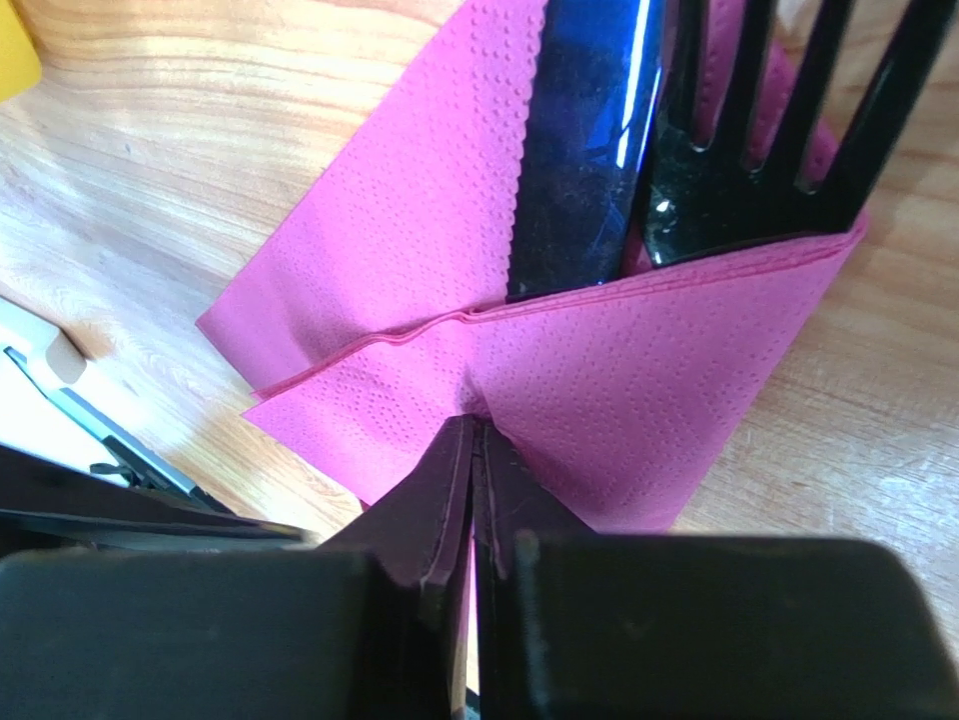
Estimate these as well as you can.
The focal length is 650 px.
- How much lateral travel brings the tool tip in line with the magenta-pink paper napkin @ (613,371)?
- 2.3 cm right
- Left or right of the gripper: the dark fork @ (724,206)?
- right
